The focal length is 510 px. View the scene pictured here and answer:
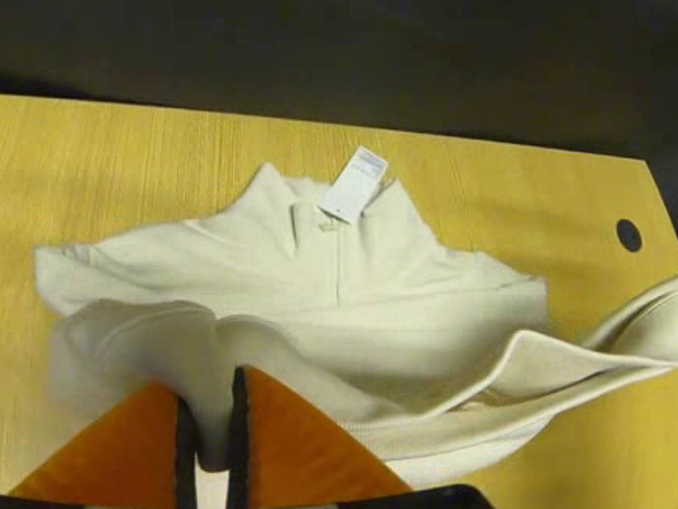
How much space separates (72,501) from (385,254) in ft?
1.212

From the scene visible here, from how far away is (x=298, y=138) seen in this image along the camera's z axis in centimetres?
49.0

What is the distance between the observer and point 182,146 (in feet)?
1.474

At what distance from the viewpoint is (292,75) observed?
0.407 metres

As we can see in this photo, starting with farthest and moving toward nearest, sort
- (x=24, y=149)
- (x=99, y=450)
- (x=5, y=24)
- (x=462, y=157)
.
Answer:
(x=462, y=157)
(x=24, y=149)
(x=5, y=24)
(x=99, y=450)

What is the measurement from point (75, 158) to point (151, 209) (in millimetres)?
96

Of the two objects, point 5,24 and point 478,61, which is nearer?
point 5,24

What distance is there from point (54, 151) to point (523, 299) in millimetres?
480

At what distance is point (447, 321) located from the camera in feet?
1.419

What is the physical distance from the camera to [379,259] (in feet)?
1.406

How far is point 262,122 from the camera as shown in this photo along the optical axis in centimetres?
47.7

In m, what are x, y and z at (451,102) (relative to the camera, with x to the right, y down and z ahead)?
(0.118, -0.164, 0.470)

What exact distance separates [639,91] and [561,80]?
11.8cm

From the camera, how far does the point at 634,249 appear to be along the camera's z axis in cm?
60.7

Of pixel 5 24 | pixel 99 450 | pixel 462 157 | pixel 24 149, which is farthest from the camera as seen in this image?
pixel 462 157

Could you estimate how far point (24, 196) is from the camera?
389 mm

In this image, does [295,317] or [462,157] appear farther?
[462,157]

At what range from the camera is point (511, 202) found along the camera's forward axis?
1.858 ft

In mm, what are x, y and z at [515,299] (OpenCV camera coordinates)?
(171, 54, 461)

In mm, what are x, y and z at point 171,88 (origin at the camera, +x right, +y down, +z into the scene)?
(-148, -168, 407)

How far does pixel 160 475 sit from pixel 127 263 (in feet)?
1.020

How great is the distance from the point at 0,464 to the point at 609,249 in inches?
27.78
